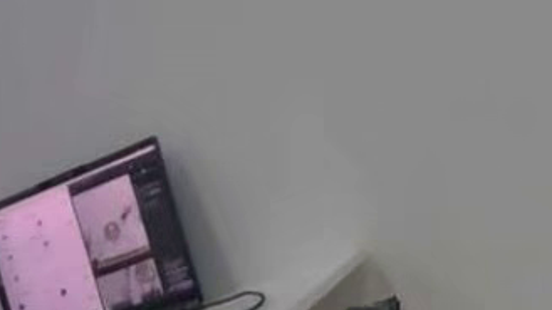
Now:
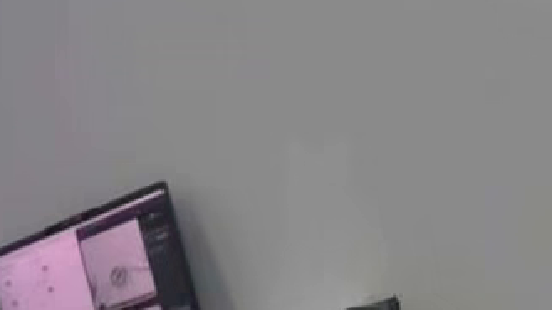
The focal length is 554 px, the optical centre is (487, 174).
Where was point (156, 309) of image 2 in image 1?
[150, 262]
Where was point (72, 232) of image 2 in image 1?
[65, 187]
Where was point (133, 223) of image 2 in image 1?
[125, 179]
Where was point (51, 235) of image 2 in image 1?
[44, 190]
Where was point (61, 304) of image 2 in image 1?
[56, 258]
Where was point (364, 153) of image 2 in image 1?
[353, 110]
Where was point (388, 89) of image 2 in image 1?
[376, 46]
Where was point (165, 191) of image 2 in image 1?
[155, 147]
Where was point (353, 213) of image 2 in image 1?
[342, 169]
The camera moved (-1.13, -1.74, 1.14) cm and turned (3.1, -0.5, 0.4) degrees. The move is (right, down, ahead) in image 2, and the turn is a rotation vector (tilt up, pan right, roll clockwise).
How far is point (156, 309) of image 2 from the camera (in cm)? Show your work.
Match in image 1: (150, 262)
Lens distortion: small
With the camera's turn undone = (150, 262) rotated by (-3.1, 0.5, -0.4) degrees = (154, 295)
Disparity in y = 295 - 309 = -14 px
Pixels from centre = 295 - 174 = 121 px
Depth = (focal length * move down - pixels from centre * move ahead) / disparity = (554 * (-1.74) - 121 * 1.14) / (-14) = (-963.96 - 137.94) / (-14) = -1101.9 / (-14) = 78.7 cm
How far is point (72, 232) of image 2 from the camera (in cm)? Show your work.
Match in image 1: (65, 187)
Lens distortion: too large to triangulate
Depth by eye ~ 82.9 cm
